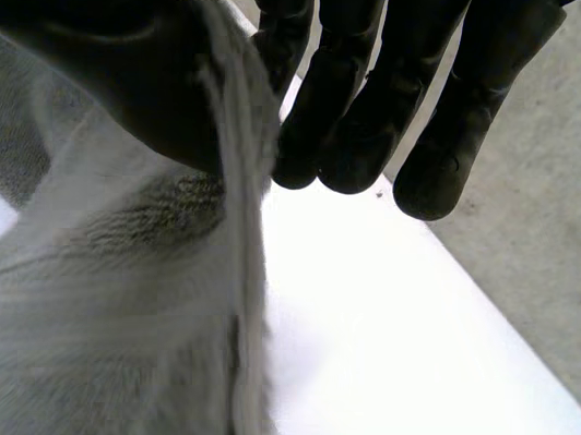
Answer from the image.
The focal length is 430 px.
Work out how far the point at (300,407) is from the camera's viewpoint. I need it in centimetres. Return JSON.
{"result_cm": 41.5}
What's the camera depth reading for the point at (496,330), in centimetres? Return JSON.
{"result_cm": 62.9}
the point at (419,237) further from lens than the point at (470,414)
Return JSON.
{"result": true}
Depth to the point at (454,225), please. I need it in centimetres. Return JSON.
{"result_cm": 69.2}
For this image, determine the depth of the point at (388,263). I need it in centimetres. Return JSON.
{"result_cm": 60.0}
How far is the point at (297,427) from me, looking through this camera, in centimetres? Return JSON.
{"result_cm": 40.0}
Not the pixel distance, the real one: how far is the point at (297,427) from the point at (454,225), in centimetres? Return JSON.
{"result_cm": 43.2}
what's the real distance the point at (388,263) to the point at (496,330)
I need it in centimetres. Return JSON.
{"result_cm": 20.0}
